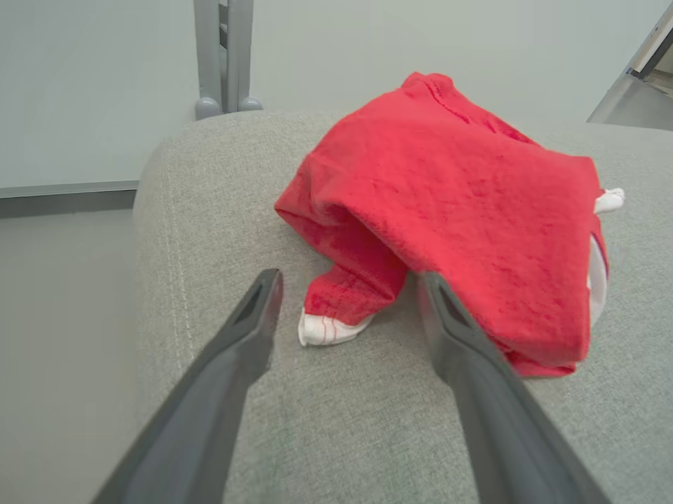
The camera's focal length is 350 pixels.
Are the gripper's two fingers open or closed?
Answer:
The gripper's two fingers are open, with a gap between them.
Taking 8.4cm as the threshold, is the grey seat near (660, 363) beyond it from the camera? True or false?
Answer:
True.
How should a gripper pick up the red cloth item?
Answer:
Pinch a raised fold of the fabric firmly and lift it gently, without catching the surface underneath.
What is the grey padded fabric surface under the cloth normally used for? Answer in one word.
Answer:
Sitting
what is distance of the red garment near (450, 211) to the camera
Measure in cm. Digits only.
Answer:
15
